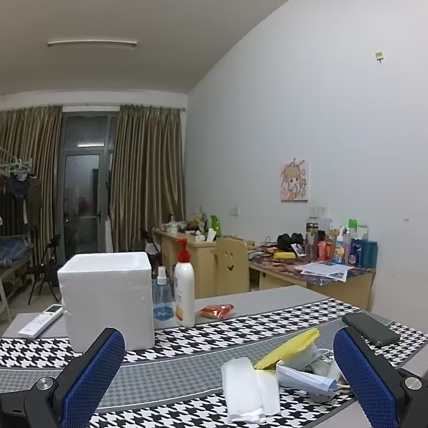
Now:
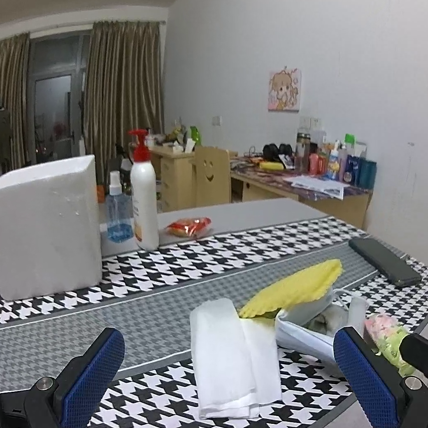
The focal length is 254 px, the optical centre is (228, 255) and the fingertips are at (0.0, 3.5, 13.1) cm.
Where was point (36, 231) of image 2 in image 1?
[111, 306]
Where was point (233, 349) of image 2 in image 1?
[249, 385]
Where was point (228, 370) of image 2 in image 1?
[246, 396]
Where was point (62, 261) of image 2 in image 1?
[127, 330]
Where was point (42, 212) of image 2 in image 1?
[117, 294]
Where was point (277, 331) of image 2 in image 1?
[278, 374]
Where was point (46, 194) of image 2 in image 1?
[121, 282]
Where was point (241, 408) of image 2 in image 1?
[254, 416]
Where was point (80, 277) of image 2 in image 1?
[139, 342]
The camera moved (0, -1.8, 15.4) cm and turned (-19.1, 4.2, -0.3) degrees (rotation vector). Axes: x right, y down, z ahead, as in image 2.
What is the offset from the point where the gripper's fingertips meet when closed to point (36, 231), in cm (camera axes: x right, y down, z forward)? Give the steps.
In image 1: (111, 306)
Lens distortion: too large to triangulate
Depth ≈ 24.5 cm
Right of the camera ≈ -23.5 cm
Down from the camera ≈ -2.9 cm
From the fingertips = (right, down, depth) - fingertips = (-23.5, -2.9, 24.5) - (0.0, 3.5, 13.1) = (-23.5, -6.4, 11.4) cm
Between the fingers? no
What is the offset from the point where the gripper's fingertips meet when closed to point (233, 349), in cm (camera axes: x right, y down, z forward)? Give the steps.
In image 1: (249, 385)
Lens distortion: too large to triangulate
Depth ≈ 22.6 cm
Right of the camera ≈ 0.5 cm
Down from the camera ≈ 8.8 cm
From the fingertips = (right, down, depth) - fingertips = (0.5, 8.8, 22.6) - (0.0, 3.5, 13.1) = (0.5, 5.3, 9.5) cm
Between the fingers? no
